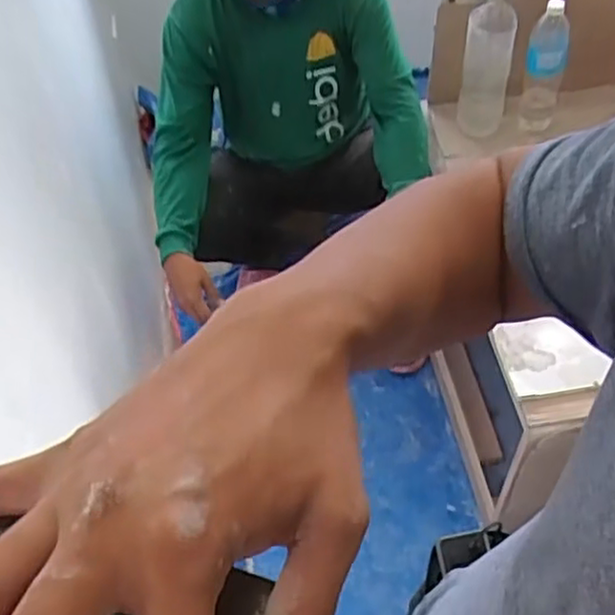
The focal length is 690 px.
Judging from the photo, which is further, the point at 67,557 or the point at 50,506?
the point at 50,506

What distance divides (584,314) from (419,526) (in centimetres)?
124.3

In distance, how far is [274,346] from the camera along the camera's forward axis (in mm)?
252

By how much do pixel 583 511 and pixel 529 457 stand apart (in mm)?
896

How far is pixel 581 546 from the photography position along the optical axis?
27.5cm

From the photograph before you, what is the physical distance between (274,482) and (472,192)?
0.768 ft

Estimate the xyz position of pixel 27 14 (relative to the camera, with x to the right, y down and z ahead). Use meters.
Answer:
(-0.440, -0.454, 1.272)

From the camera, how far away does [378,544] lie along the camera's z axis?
1423mm

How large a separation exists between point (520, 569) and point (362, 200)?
4.759ft

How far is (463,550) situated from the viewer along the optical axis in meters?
0.64

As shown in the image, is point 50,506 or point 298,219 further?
point 298,219

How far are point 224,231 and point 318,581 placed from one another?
1471mm

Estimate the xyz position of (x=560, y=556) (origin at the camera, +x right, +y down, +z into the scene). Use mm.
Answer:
(117, 114, 292)

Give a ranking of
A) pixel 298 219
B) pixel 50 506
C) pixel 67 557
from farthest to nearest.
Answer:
1. pixel 298 219
2. pixel 50 506
3. pixel 67 557

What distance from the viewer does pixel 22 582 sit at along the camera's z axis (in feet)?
0.69

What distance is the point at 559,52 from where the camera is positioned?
58.45 inches

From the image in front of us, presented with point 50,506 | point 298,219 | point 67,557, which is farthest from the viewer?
point 298,219

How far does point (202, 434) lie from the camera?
22.4 cm

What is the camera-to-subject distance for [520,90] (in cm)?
169.3

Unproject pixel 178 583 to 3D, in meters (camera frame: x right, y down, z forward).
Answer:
(-0.038, 0.081, 0.195)

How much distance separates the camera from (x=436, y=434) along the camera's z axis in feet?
5.33

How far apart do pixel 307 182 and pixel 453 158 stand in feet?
1.07
